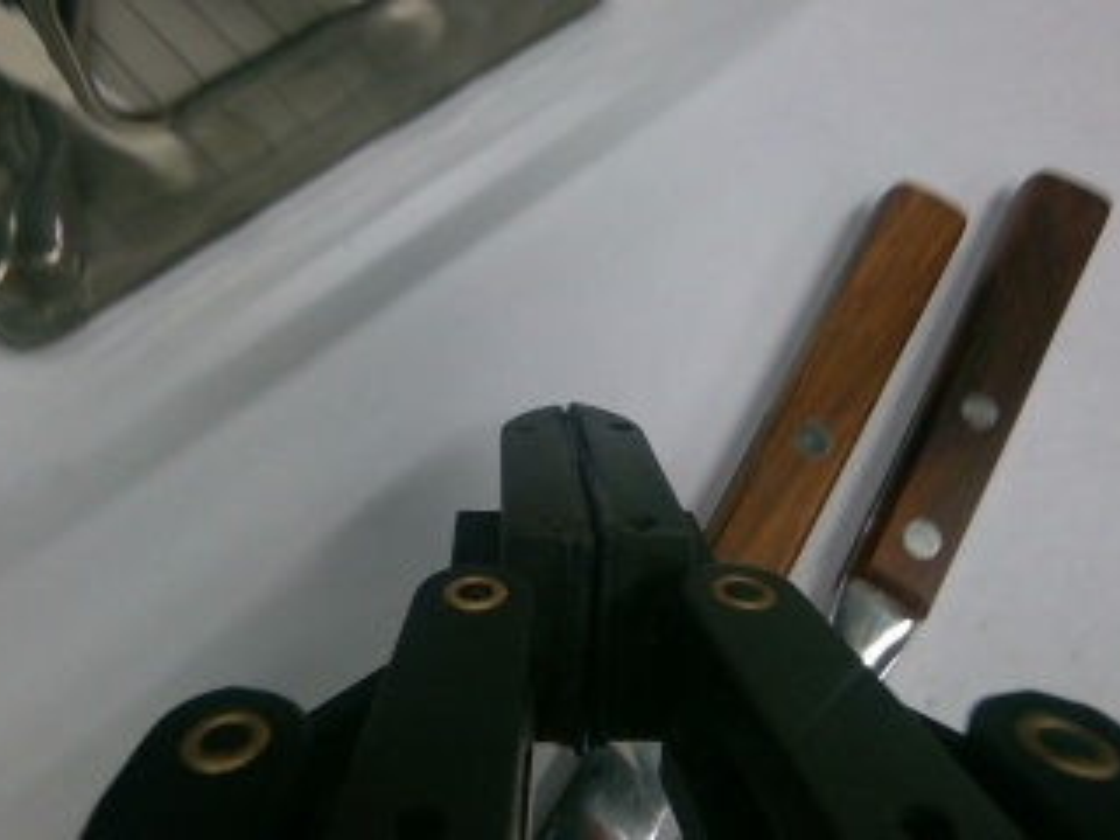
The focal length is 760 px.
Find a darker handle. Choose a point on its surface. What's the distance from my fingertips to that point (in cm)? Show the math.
Where the fingertips would meet: pixel (562, 470), depth ≈ 11.4 cm
Darker handle: pixel (908, 547), depth ≈ 11.8 cm
Ahead = object depth − fingertip depth = 11.8 − 11.4 = 0.4 cm
Right of the fingertips ≈ 5.5 cm
Down from the fingertips ≈ 1.3 cm
Straight-line distance = √(ahead² + right² + down²) = √(0.4² + 5.5² + 1.3²) = 5.7 cm
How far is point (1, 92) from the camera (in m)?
0.096
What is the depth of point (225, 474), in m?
0.129
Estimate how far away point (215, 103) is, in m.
0.120
